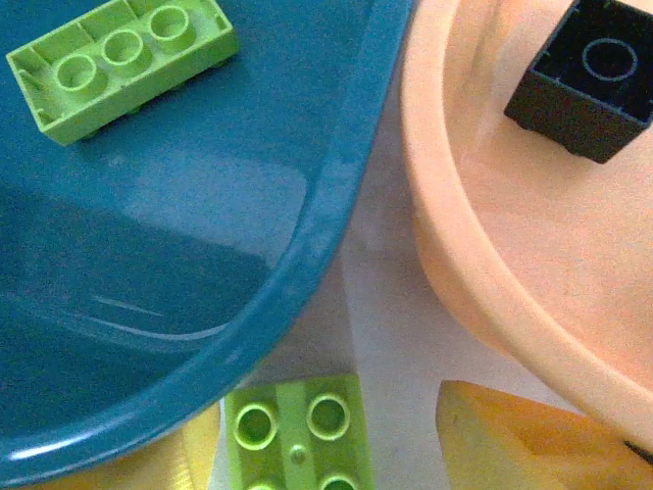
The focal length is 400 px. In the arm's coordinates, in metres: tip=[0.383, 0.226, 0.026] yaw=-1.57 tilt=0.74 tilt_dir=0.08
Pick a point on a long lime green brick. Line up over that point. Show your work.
Long lime green brick: at (296, 434)
Spot straight below the gripper: (332, 396)
Offset right in the picture ~ -0.010 m
Offset up in the picture ~ -0.009 m
Picture right, in the arm's axes = (cos(yaw), sin(yaw)) = (cos(-1.57), sin(-1.57)) = (0.001, -1.000)
Picture up, in the arm's axes = (-sin(yaw), cos(yaw)) = (1.000, 0.001)
Move = offset right * picture right + offset up * picture up = -0.010 * (0.001, -1.000) + (-0.009) * (1.000, 0.001) = (-0.009, 0.010) m
Target = tip + move = (0.383, 0.226) + (-0.009, 0.010) = (0.374, 0.236) m
Length of the move = sqrt((-0.009)**2 + 0.010**2) = 0.013 m
Lined up before moving (within 0.02 m)? 0.013 < 0.02, so yes
